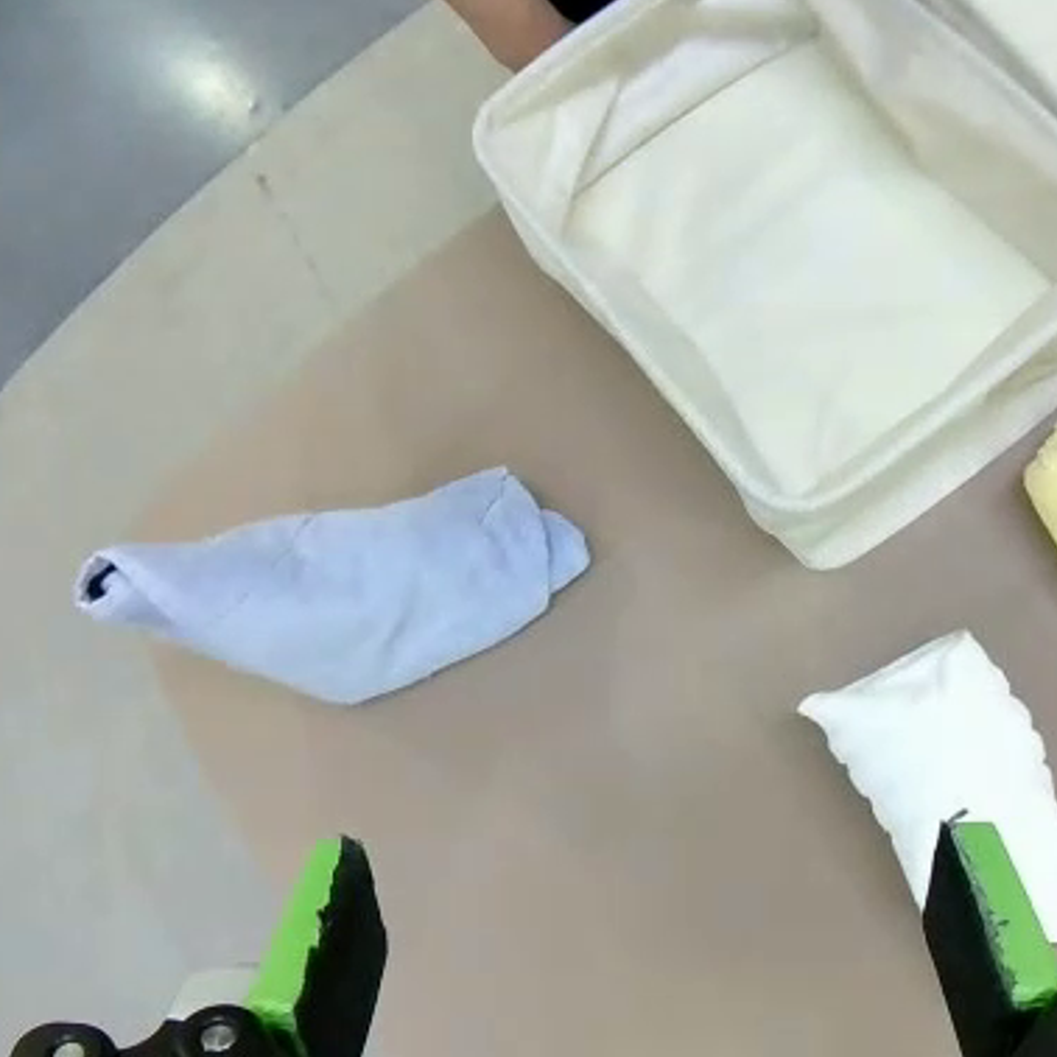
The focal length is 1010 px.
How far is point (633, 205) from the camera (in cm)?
57.5
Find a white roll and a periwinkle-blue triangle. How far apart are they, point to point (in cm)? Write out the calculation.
White roll: at (963, 767), depth ≈ 44.5 cm
Periwinkle-blue triangle: at (334, 588), depth ≈ 49.1 cm
Offset in the image plane ≈ 31.2 cm
Depth offset = 49.1 − 44.5 = 4.6 cm
Total distance = √(offset in the image plane² + depth offset²) = √(31.2² + 4.6²) = 31.5 cm
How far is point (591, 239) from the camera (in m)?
0.575
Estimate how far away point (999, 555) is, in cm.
51.3
